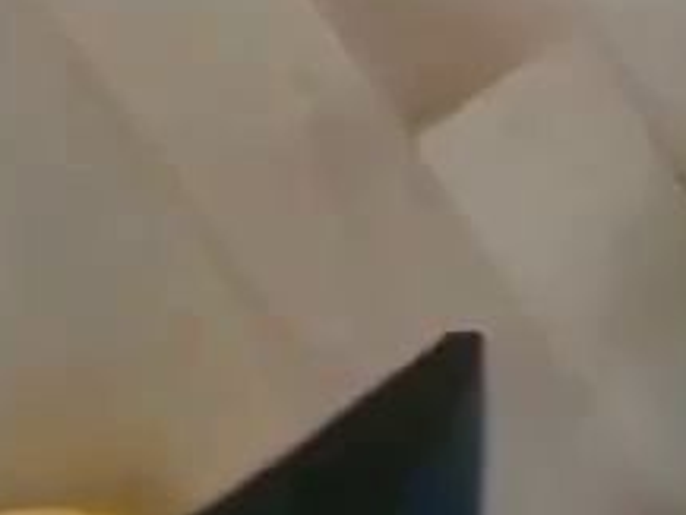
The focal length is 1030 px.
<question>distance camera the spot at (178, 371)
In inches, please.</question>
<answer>around 9.6 inches</answer>
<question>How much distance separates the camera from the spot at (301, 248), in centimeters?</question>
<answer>around 23.6 centimeters</answer>
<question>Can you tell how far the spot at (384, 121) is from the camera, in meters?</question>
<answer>around 0.228 meters</answer>
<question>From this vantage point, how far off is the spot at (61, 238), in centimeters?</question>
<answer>around 23.8 centimeters</answer>
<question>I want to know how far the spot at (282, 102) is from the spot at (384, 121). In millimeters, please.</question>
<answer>around 22 millimeters</answer>
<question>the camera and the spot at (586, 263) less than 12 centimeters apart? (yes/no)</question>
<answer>no</answer>
